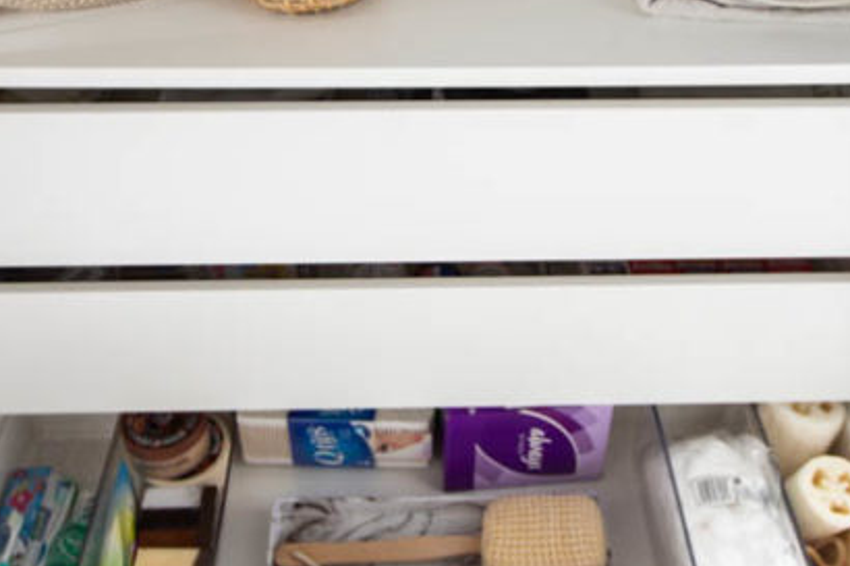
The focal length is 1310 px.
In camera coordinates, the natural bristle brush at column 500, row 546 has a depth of 129 centimetres.
